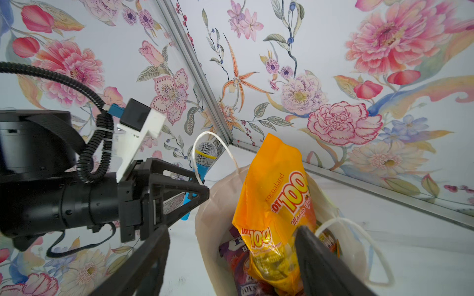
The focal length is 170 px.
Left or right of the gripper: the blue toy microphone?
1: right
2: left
2
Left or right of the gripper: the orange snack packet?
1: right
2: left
1
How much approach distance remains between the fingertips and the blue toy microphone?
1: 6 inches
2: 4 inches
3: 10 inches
3
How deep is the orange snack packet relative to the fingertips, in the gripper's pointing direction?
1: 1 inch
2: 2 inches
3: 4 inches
3
